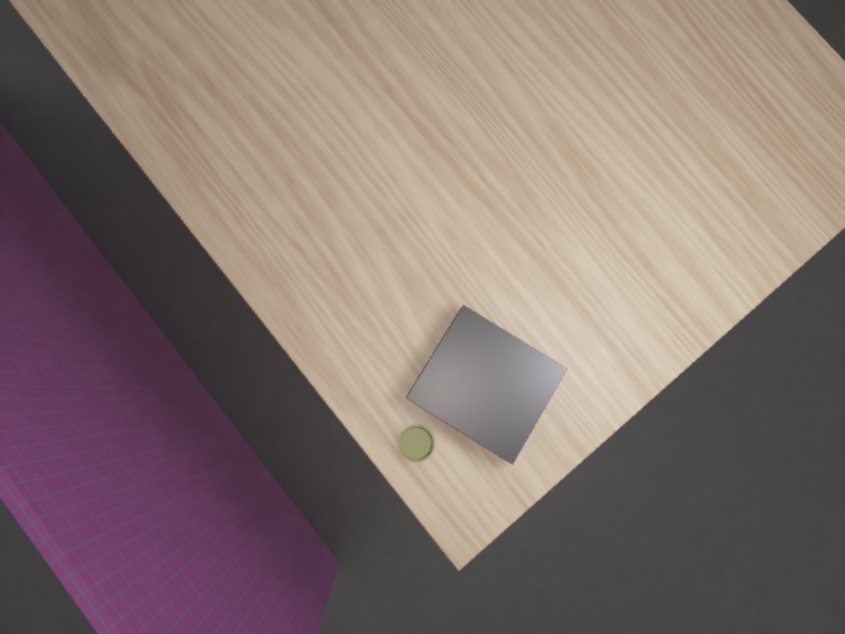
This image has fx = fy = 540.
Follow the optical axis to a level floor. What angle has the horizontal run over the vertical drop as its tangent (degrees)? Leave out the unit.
9
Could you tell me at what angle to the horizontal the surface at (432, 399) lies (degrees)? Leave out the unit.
0
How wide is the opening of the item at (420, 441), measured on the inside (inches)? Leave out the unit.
2
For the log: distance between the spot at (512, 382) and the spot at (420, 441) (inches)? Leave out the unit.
6
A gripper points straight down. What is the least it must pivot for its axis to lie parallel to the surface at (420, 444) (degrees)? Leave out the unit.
90
